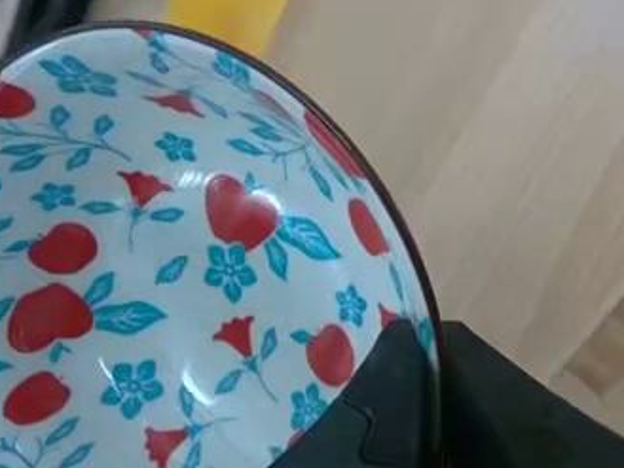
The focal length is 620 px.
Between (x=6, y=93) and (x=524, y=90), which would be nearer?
(x=6, y=93)

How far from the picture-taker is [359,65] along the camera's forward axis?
0.275m

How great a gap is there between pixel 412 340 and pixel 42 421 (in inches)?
4.21

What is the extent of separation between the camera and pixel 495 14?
0.237 m

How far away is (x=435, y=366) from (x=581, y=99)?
17.2 cm

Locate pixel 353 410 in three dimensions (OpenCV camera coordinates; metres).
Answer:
(0.005, 0.021, 0.071)

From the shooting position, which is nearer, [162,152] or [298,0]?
[162,152]

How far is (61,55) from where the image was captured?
126mm

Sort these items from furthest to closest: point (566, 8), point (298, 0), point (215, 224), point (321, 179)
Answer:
point (298, 0), point (566, 8), point (215, 224), point (321, 179)

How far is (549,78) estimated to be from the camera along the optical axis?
0.228 metres

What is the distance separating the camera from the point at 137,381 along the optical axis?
15.9 cm

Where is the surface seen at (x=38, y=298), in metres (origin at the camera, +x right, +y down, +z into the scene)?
(-0.068, 0.016, 0.161)

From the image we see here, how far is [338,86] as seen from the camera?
0.283 metres

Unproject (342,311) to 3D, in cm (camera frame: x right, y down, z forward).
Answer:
(0.7, 1.7, 13.6)

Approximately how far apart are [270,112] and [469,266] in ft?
0.512

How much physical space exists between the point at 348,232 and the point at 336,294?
1.6cm

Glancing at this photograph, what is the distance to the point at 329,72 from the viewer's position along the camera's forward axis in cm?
28.5

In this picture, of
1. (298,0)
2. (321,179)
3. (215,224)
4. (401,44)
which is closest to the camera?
(321,179)

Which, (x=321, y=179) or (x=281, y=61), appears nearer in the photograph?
(x=321, y=179)

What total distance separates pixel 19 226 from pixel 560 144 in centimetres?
18.3

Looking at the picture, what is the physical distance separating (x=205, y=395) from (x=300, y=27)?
19.4 centimetres

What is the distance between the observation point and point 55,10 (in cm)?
59.3

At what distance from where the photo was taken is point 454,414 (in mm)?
84
